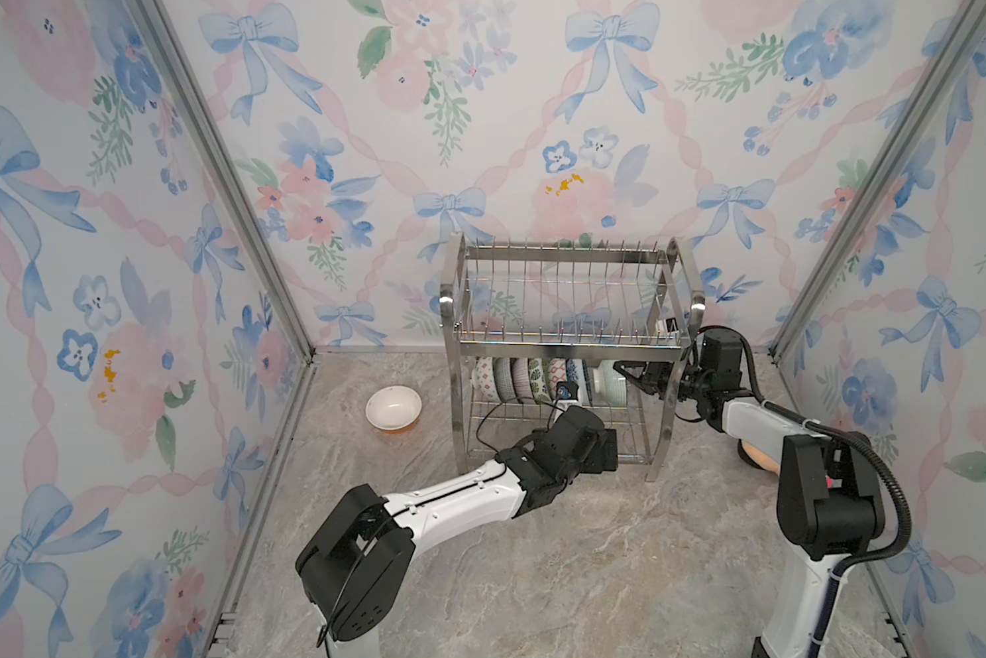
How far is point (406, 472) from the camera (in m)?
1.014
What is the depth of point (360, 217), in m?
1.000
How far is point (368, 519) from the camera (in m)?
0.520
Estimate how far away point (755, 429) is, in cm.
68.5
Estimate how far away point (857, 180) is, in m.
0.939
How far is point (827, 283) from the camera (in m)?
1.075
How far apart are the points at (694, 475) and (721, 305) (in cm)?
42.7
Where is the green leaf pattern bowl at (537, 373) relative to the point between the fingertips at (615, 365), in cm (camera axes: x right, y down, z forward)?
-14.7, 1.2, 6.8
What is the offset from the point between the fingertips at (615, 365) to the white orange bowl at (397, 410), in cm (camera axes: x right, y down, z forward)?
-45.1, 8.8, 13.3
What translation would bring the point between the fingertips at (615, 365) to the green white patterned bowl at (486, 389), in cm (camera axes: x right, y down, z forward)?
-25.3, 4.4, 7.4
